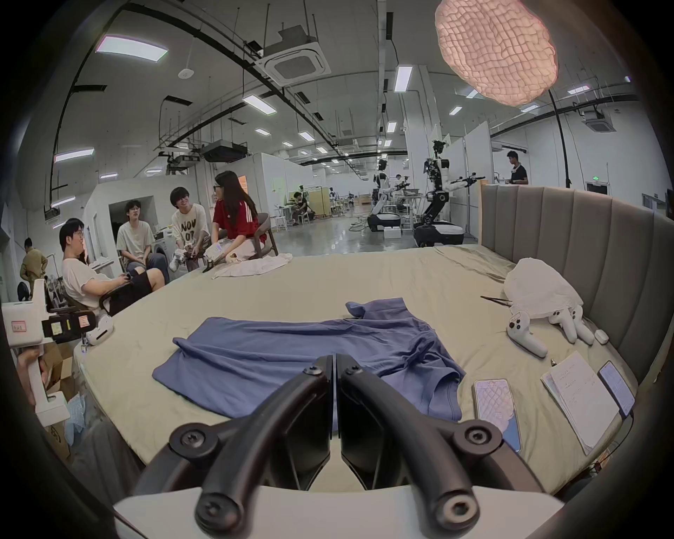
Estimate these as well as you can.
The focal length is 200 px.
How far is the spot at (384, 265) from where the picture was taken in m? 0.873 meters
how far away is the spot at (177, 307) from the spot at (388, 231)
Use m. 3.332 meters
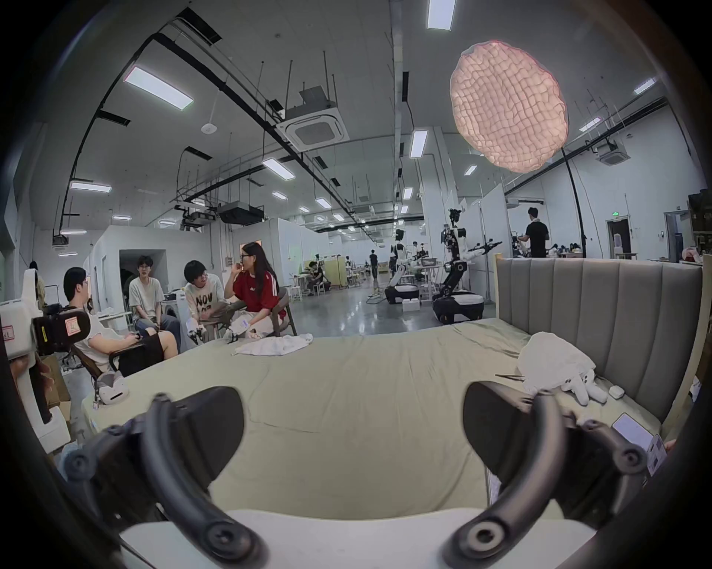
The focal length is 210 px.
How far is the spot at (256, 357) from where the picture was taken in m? 0.973 meters
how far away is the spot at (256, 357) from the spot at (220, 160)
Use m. 7.535 meters
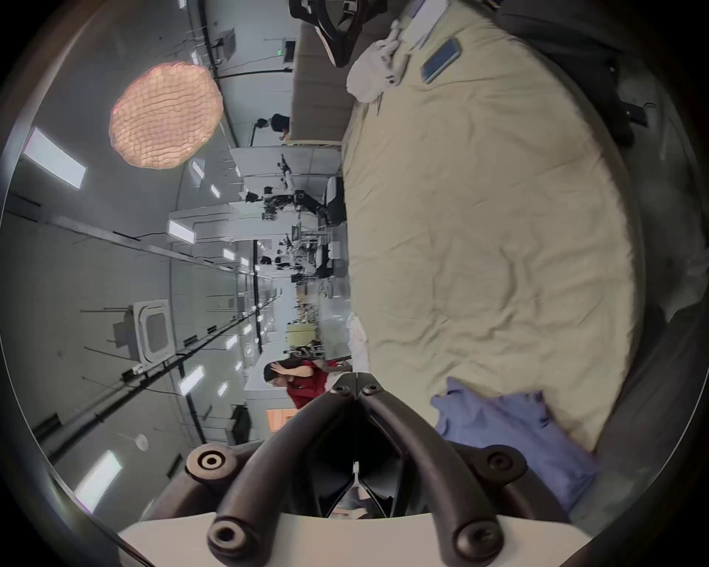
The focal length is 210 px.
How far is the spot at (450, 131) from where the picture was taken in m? 0.296 meters
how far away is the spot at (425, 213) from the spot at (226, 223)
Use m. 6.623 meters
